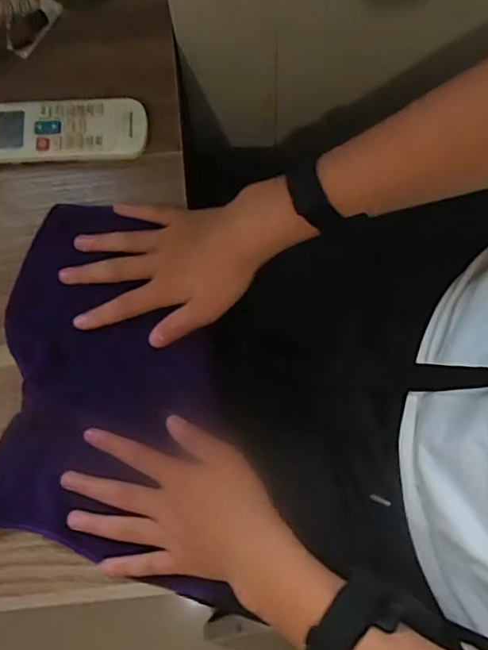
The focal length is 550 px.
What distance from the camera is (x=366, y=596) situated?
39.2cm

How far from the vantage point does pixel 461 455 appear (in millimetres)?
361

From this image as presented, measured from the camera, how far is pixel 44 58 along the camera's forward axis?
0.508 m

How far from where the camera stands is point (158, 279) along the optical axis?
464mm

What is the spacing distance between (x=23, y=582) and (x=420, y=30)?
628 millimetres

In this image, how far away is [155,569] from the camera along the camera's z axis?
0.442 metres

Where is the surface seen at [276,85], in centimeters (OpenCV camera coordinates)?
(3.6, -26.8, 59.9)

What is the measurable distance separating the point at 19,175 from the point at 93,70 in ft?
0.403

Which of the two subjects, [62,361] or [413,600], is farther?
[62,361]

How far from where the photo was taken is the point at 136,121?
1.612 feet

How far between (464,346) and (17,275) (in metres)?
0.368

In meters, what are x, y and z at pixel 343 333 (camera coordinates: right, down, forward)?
(0.091, 0.007, 0.505)

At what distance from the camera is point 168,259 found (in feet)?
1.509

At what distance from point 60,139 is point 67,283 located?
13.3 cm

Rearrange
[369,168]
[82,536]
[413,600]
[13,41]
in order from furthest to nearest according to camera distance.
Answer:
[13,41], [82,536], [413,600], [369,168]

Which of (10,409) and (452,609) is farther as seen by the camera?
(10,409)

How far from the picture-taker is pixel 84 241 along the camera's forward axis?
0.482 metres

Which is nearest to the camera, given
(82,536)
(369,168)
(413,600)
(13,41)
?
(369,168)

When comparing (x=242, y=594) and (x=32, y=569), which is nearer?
(x=242, y=594)

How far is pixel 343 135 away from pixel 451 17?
178 mm

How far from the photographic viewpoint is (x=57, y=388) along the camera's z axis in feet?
1.525

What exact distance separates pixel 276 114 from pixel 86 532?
1.582ft

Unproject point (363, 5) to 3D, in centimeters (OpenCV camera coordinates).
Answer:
(11.6, -31.0, 51.5)
